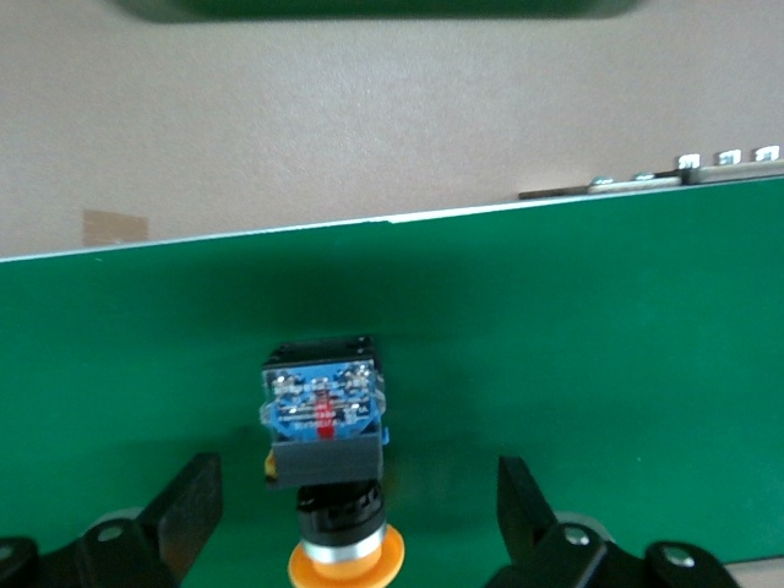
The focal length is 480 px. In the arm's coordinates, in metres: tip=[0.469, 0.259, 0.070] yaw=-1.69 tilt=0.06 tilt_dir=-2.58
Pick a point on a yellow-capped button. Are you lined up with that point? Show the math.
Yellow-capped button: at (326, 447)
Where the gripper would land: (363, 468)
Gap right in the picture: about -0.009 m
Gap up in the picture: about 0.020 m
Picture right, in the arm's axes = (cos(yaw), sin(yaw)) = (cos(-1.69), sin(-1.69)) = (-0.119, -0.993)
Picture up, in the arm's axes = (-sin(yaw), cos(yaw)) = (0.993, -0.119)
Move = gap right * picture right + gap up * picture up = -0.009 * (-0.119, -0.993) + 0.020 * (0.993, -0.119) = (0.021, 0.007) m
Goal = tip + move = (0.469, 0.259) + (0.021, 0.007) = (0.490, 0.266) m
Distance to move = sqrt(0.021^2 + 0.007^2) = 0.022 m
Lined up (within 0.02 m)? 0.022 >= 0.02, so no
